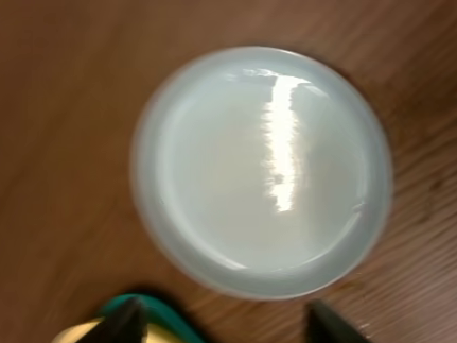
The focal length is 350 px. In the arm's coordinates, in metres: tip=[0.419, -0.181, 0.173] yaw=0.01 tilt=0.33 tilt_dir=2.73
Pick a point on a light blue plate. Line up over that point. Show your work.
Light blue plate: pixel (260, 169)
Where the gripper would land: (296, 171)
Offset right in the image ≈ -0.027 m
Offset up in the image ≈ 0.000 m
Image right, in the arm's axes = (cos(yaw), sin(yaw)) = (cos(0.01), sin(0.01)) = (1.000, 0.010)
Image up, in the arm's axes = (-sin(yaw), cos(yaw)) = (-0.010, 1.000)
Move = offset right × image right + offset up × image up = -0.027 × (1.000, 0.010) + 0.000 × (-0.010, 1.000) = (-0.027, 0.000) m
Goal = tip + move = (0.419, -0.181) + (-0.027, 0.000) = (0.392, -0.181) m
Distance to move = √((-0.027)² + 0.000²) = 0.027 m
Already lined up (within 0.02 m)? 0.027 ≥ 0.02, so no
